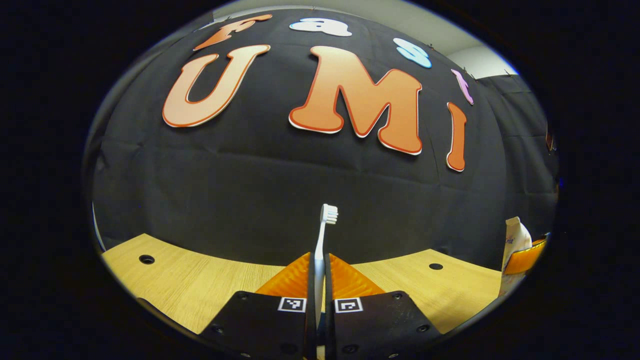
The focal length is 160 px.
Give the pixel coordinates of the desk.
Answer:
(200, 280)

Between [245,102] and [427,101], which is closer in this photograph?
[245,102]

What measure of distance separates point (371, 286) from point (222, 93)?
44.8cm

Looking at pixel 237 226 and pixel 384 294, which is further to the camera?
pixel 237 226

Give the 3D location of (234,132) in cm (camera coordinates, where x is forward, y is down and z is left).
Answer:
(29.8, -12.5, 18.6)

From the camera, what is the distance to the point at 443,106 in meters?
0.411

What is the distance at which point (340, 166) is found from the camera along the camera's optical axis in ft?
1.198

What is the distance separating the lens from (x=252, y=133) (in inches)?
12.11

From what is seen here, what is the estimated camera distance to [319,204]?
1.223 feet

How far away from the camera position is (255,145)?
1.032 ft

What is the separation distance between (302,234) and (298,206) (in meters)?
0.087

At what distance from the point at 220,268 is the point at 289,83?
55.6cm

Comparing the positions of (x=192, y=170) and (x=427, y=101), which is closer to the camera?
(x=192, y=170)

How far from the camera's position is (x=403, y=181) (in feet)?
1.362

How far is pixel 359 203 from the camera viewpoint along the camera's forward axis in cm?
39.6

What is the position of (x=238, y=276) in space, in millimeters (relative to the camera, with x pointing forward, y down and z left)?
(301, 267, 205)

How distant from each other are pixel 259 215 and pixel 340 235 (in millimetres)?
216

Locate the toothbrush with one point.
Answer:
(320,247)

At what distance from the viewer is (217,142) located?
11.52 inches
